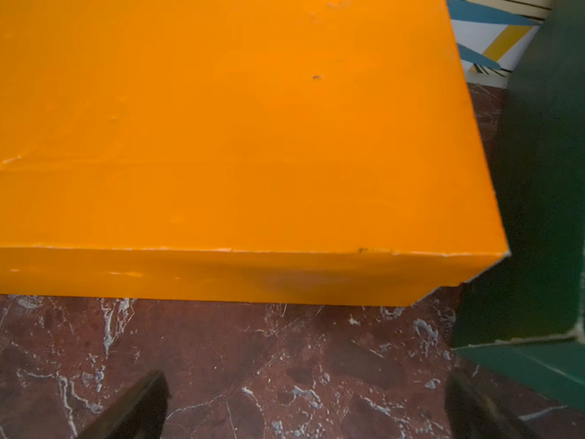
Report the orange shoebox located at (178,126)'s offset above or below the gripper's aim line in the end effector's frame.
0.061 metres up.

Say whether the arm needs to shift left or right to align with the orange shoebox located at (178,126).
left

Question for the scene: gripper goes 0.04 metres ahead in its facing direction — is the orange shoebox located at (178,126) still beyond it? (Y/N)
Y.

